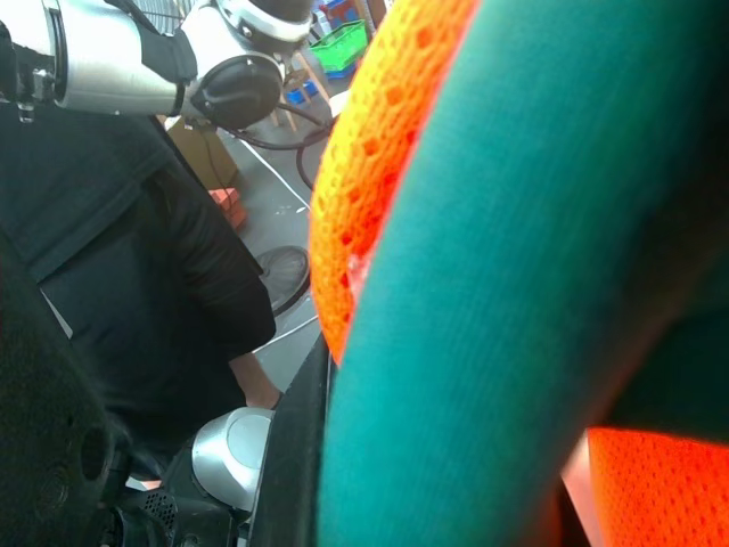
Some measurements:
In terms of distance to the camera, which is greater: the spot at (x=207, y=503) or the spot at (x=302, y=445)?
That would be the spot at (x=207, y=503).

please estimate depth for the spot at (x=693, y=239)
53 mm.

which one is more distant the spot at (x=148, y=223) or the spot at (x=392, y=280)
The spot at (x=148, y=223), by depth.

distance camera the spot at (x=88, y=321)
Looks like 591 mm.

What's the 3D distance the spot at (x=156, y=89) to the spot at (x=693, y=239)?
About 333 mm, straight-line.

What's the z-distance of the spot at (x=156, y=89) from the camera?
Somewhere near 306 mm.

